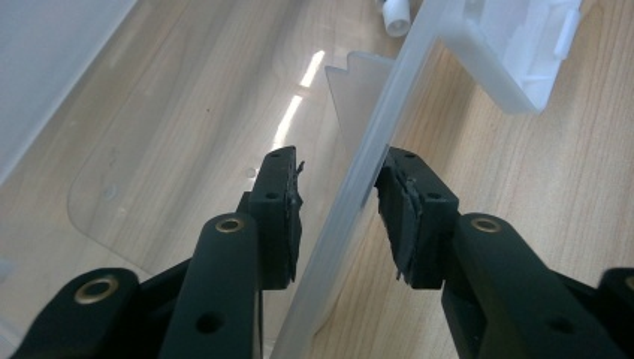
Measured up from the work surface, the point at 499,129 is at 0.00 meters.
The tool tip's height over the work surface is 0.06 meters.
